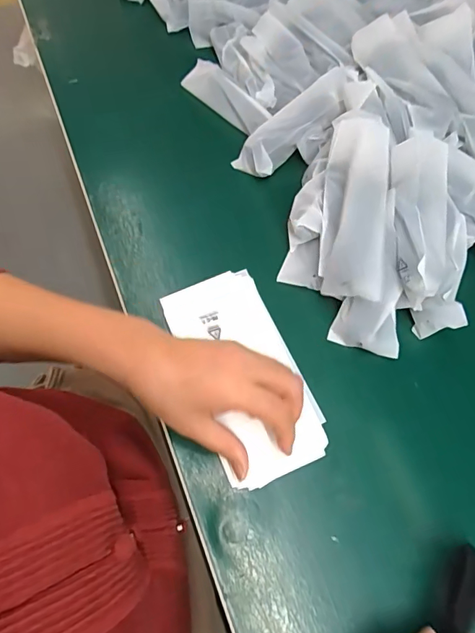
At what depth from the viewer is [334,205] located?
15.63 inches

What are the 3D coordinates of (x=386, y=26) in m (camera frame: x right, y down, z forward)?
(0.154, -0.300, 0.428)

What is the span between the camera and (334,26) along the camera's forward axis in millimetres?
492

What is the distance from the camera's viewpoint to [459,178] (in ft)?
1.33

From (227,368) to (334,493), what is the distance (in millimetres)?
144

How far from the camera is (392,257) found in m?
0.39

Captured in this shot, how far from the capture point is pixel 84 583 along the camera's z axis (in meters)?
0.21

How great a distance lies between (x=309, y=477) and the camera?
360 mm

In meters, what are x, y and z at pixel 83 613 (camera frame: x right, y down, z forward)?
(-0.067, 0.130, 0.203)

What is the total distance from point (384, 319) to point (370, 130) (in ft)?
0.56

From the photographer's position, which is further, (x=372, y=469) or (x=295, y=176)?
(x=295, y=176)

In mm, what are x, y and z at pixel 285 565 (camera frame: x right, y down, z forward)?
(37, 187, 339)

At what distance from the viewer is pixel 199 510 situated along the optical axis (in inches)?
13.71

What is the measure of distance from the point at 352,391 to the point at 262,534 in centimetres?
14.1

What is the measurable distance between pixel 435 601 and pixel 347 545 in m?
0.08

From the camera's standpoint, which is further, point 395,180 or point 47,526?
point 395,180

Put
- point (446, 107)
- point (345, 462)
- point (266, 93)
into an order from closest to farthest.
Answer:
point (345, 462) → point (446, 107) → point (266, 93)

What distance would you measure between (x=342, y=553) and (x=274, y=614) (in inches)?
2.55

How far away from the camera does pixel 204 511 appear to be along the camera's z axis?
348mm

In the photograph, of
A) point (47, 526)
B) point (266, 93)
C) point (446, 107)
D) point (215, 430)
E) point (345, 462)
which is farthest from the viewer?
point (266, 93)

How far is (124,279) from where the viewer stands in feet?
1.37

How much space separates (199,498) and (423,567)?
0.599 ft

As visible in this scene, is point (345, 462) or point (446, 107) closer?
point (345, 462)
